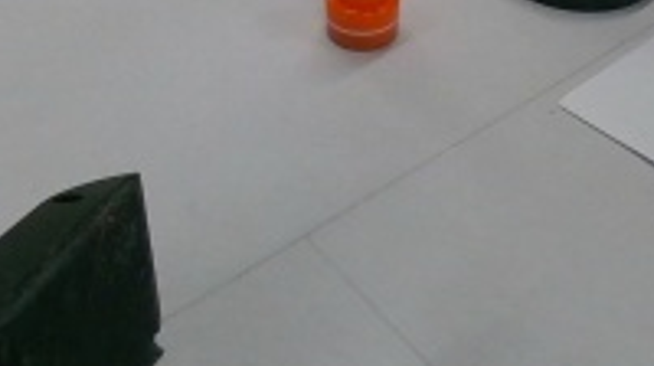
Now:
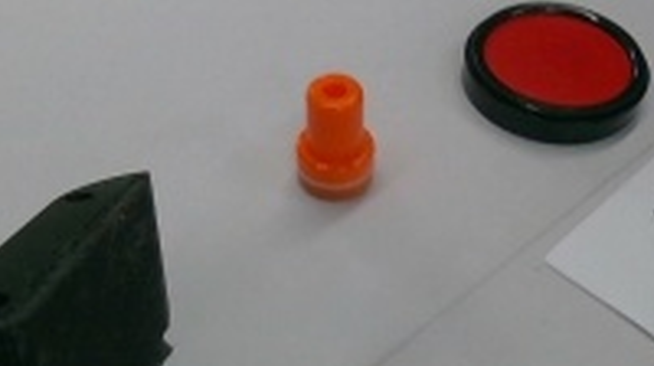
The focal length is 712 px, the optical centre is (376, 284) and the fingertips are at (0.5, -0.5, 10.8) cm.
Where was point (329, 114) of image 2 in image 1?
out of view
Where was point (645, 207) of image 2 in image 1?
out of view
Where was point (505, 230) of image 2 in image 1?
[523, 79]
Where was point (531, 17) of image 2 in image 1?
out of view
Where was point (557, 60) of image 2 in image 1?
out of view
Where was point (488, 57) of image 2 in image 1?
out of view
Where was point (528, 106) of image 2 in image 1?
out of view
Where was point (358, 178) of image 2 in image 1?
[383, 27]
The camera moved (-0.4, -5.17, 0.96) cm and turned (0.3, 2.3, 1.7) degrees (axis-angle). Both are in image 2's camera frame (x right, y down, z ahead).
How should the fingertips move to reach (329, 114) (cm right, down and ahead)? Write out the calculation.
Same point in image 1: out of view, so can't triangulate
Depth by eye ≈ 21.2 cm
Right of the camera = (x − centre x) × depth ÷ focal length = (329 − 376) × 21.2 ÷ 712 = -1.4 cm
Down from the camera = (y − centre y) × depth ÷ focal length = (114 − 284) × 21.2 ÷ 712 = -5.1 cm
Offset = (right, down, depth) − fingertips = (-1.4, -5.1, 21.2) − (0.5, -0.5, 10.8) = (-1.9, -4.6, 10.4) cm
Between the fingers? no
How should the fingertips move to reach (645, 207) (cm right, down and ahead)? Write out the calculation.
Same point in image 1: out of view, so can't triangulate
Depth by eye ≈ 23.9 cm
Right of the camera = (x − centre x) × depth ÷ focal length = (645 − 376) × 23.9 ÷ 712 = 9.0 cm
Down from the camera = (y − centre y) × depth ÷ focal length = (207 − 284) × 23.9 ÷ 712 = -2.6 cm
Offset = (right, down, depth) − fingertips = (9.0, -2.6, 23.9) − (0.5, -0.5, 10.8) = (8.5, -2.1, 13.1) cm
Between the fingers? no
